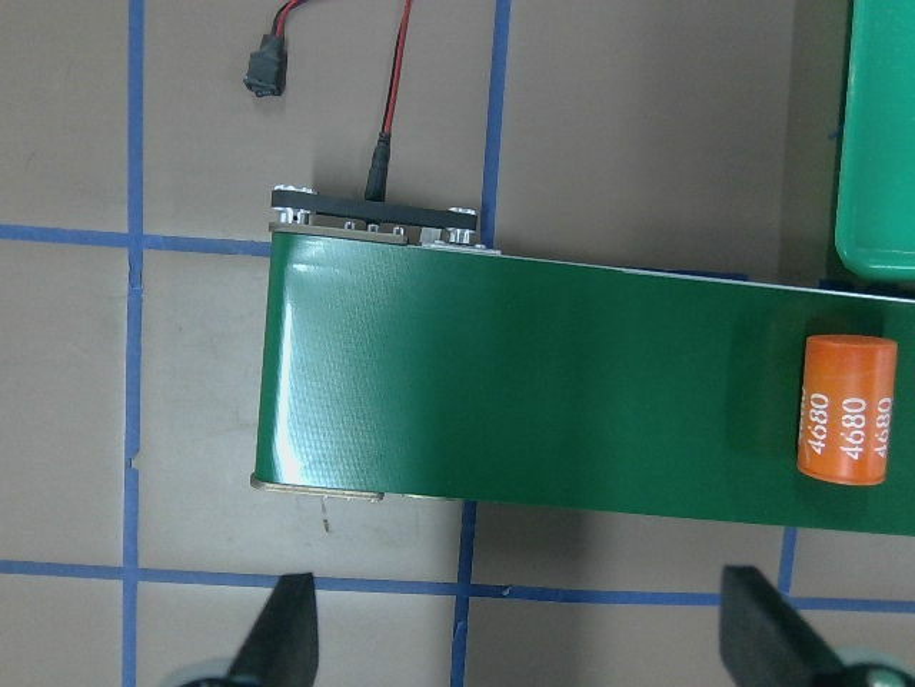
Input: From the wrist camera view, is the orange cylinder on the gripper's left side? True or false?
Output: false
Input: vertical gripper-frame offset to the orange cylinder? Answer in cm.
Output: 1.9 cm up
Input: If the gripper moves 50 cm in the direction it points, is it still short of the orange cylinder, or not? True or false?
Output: false
